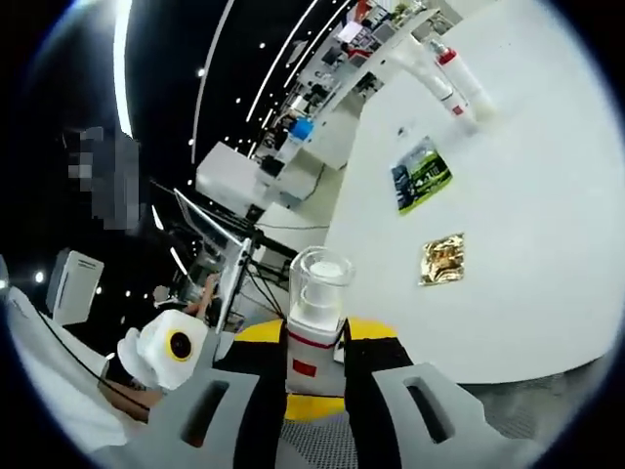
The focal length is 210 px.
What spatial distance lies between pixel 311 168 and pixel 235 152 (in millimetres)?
2204

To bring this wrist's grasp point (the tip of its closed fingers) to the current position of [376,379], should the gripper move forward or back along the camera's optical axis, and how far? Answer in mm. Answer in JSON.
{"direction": "back", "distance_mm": 74}

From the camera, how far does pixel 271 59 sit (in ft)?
12.06

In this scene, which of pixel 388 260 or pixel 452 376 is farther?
pixel 388 260

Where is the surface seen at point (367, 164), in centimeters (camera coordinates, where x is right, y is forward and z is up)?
(15.7, 56.9, 19.2)

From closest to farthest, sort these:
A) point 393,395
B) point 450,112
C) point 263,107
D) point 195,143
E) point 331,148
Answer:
point 393,395 → point 450,112 → point 331,148 → point 195,143 → point 263,107

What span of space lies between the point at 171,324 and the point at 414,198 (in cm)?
37.4

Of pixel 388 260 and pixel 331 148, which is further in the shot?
pixel 331 148

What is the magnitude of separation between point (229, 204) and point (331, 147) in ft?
10.80

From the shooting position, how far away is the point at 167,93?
1784mm

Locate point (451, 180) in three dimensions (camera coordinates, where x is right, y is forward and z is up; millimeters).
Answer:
(213, 261, 77)

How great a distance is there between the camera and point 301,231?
2166mm

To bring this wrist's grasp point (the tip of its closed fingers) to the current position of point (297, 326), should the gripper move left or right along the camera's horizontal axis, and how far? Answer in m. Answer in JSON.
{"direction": "left", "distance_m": 0.019}

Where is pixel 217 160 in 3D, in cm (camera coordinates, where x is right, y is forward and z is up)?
(-235.2, 443.4, 169.3)

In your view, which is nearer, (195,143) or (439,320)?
(439,320)

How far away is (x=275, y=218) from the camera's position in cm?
206.4

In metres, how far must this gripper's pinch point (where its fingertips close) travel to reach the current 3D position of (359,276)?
0.25

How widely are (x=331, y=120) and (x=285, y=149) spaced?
111.2 centimetres

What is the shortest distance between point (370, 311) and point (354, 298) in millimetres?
54

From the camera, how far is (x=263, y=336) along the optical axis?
0.09m

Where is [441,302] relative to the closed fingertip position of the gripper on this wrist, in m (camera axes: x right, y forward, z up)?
(0.138, 0.070, -0.029)

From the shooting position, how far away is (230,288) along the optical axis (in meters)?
0.46

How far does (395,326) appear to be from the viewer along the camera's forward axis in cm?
23.7

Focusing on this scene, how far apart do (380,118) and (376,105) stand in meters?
0.19

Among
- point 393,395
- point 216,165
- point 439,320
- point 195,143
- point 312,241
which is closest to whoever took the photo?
point 393,395

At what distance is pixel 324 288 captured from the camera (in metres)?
0.09

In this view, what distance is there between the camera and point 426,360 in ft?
0.56
